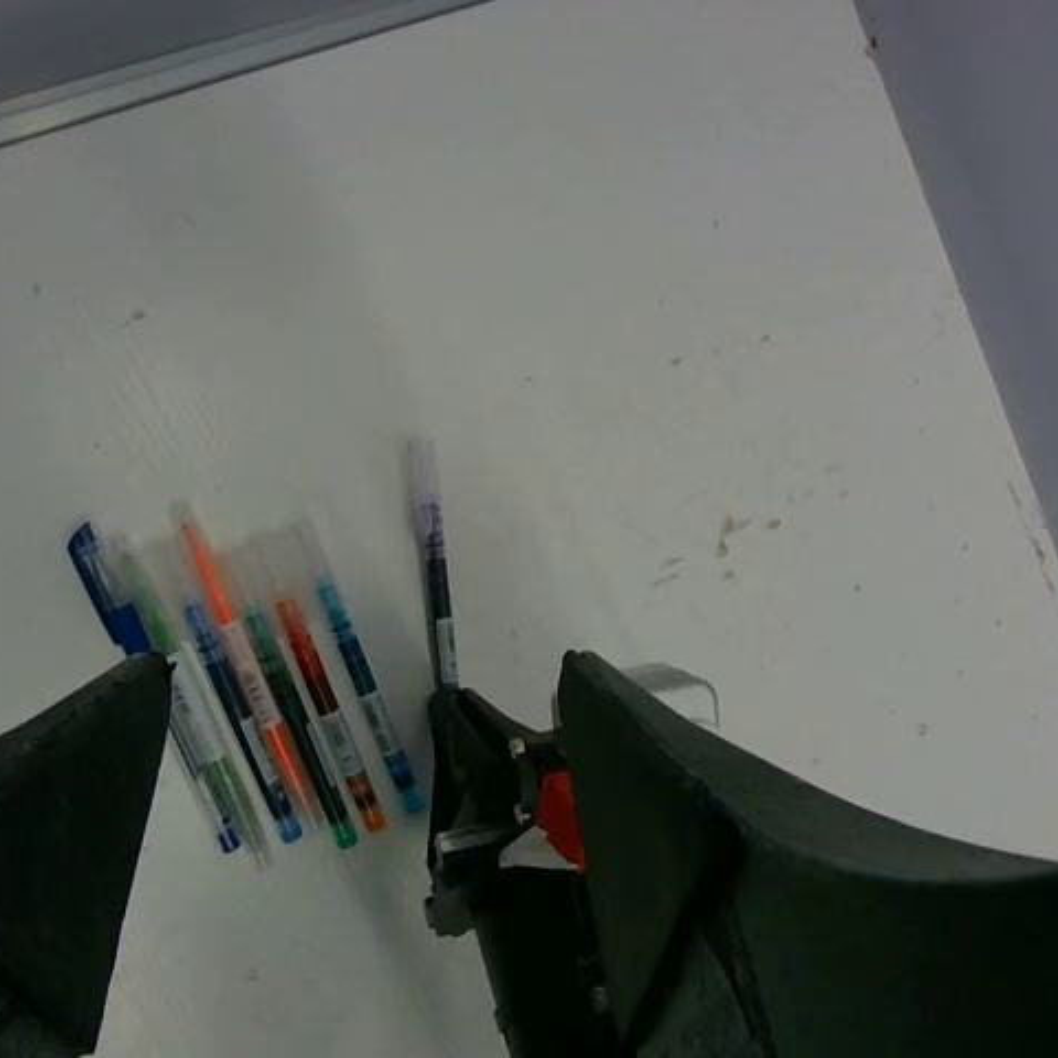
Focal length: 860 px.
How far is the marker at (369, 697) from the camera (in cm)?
39.0
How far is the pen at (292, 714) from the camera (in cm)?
37.9
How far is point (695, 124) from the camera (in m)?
0.472
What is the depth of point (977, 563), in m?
0.537
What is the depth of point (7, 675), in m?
0.338
